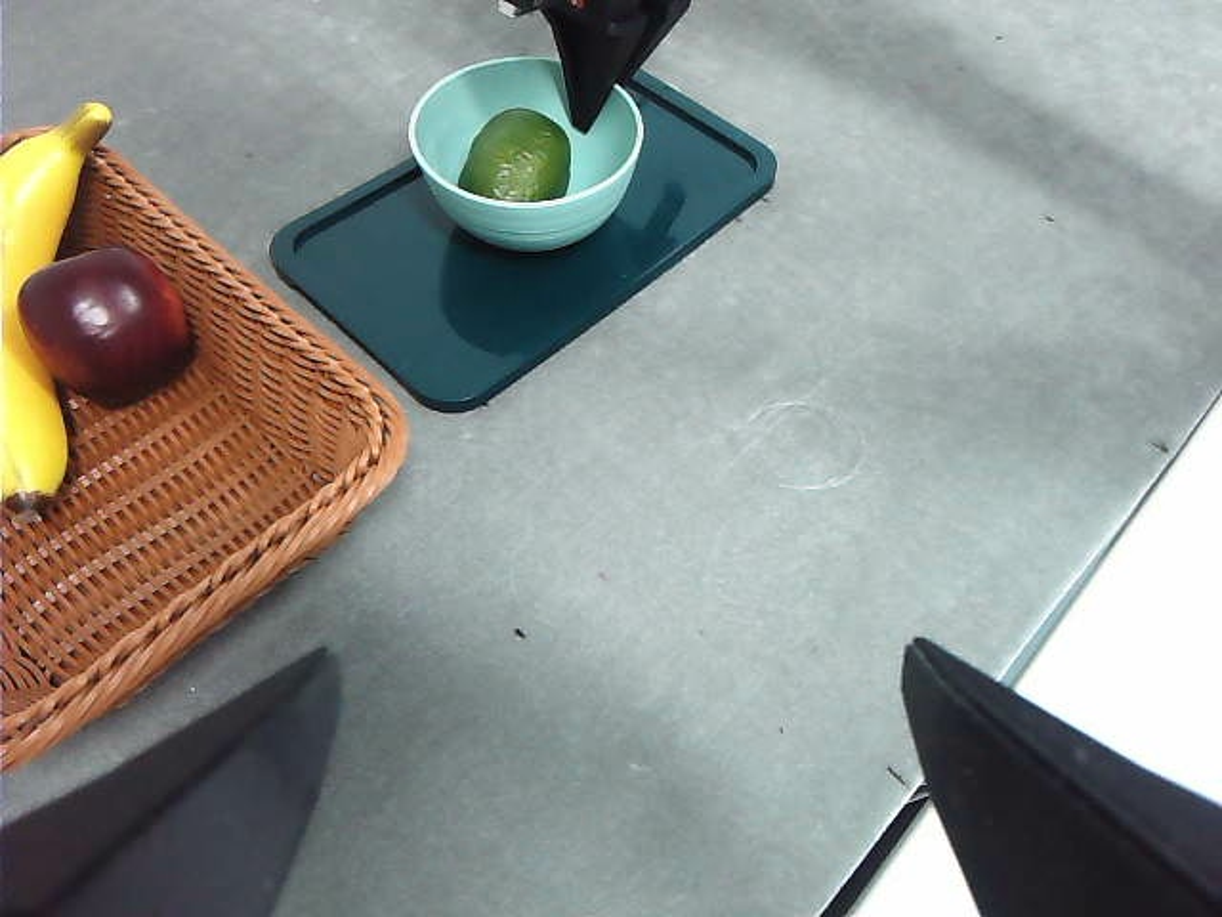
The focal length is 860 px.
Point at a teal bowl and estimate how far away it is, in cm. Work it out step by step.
Position in the image: (608, 159)
Endpoints: (416, 102), (623, 196)
Span in pixels = sqrt((623 - 416)^2 + (196 - 102)^2) = 227 px
True span ≈ 11.8 cm
Depth = focal length * true span / span in pixels = 860 * 11.8 / 227 = 44.7 cm
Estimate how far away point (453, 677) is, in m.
0.35
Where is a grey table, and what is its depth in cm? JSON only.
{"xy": [802, 346], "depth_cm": 45.1}
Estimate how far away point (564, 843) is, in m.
0.32
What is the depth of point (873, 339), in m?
0.46
